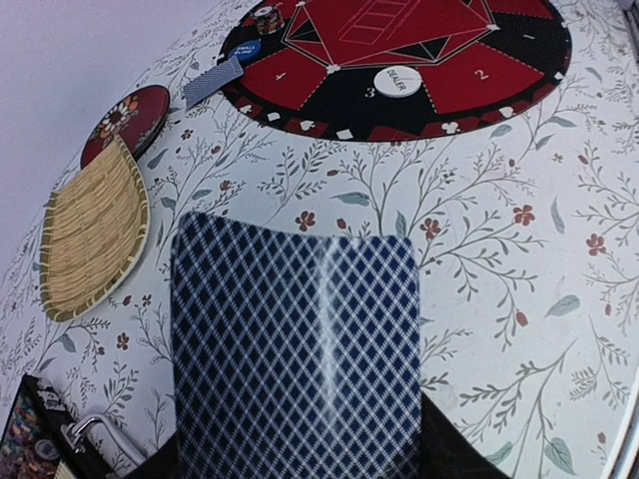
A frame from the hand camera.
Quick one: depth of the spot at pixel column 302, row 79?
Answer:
approx. 34.6 cm
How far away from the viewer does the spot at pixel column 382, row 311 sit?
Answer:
approx. 7.8 cm
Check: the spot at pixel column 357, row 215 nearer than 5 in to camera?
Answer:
nope
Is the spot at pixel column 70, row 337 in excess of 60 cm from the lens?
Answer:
nope
